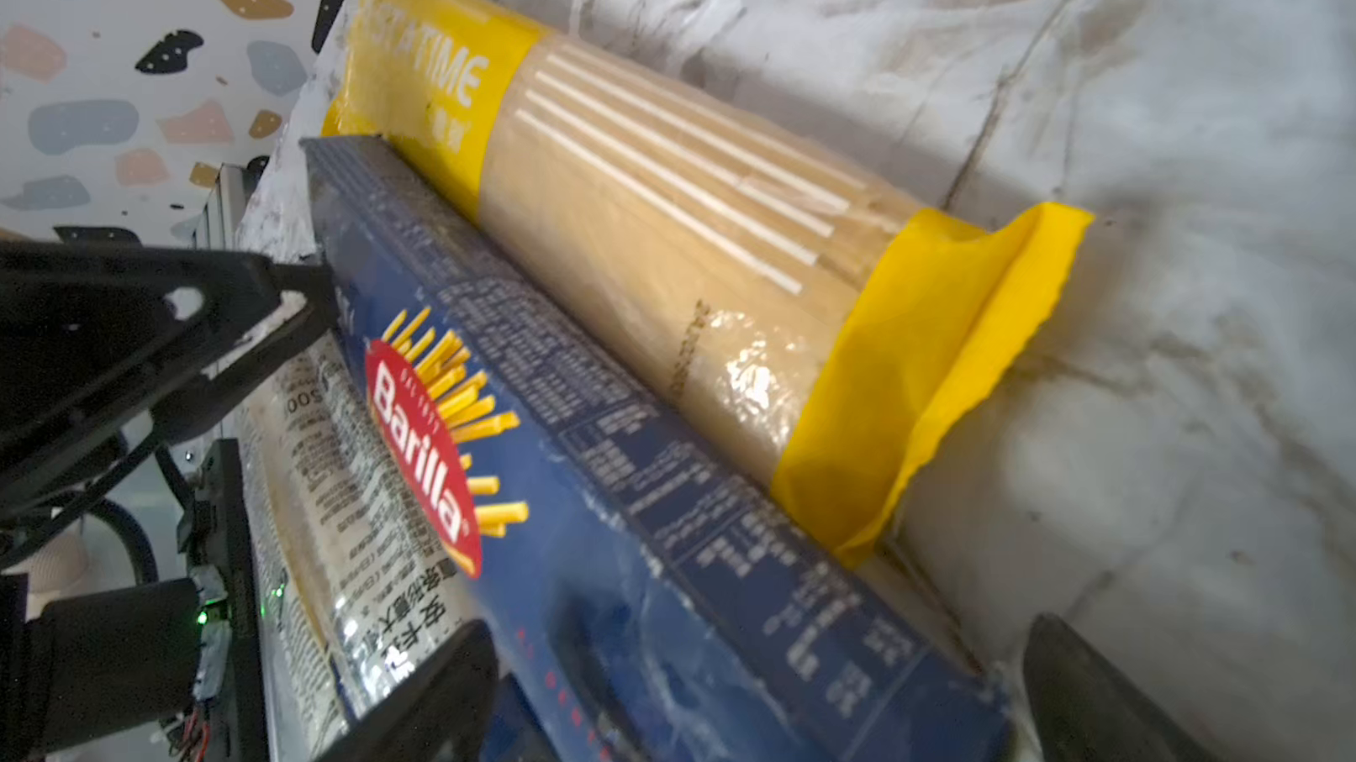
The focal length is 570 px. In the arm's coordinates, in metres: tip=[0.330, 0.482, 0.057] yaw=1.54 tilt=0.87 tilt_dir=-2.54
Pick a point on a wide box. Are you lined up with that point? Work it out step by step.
Wide box: at (736, 695)
Going straight down, the gripper lands at: (753, 647)
Offset right in the image ≈ 0.007 m, after correcting for the viewing angle (in raw pixels, the point is left of the landing spot)
Offset up in the image ≈ -0.001 m
Image right, in the arm's axes = (cos(yaw), sin(yaw)) = (cos(1.54), sin(1.54)) = (0.031, 1.000)
Image up, in the arm's axes = (-sin(yaw), cos(yaw)) = (-1.000, 0.031)
Move = offset right × image right + offset up × image up = 0.007 × (0.031, 1.000) + (-0.001) × (-1.000, 0.031) = (0.001, 0.007) m
New position = tip + move = (0.330, 0.482) + (0.001, 0.007) = (0.331, 0.489) m
Distance to move = √(0.001² + 0.007²) = 0.007 m
Lined up (within 0.02 m)? 0.007 < 0.02, so yes
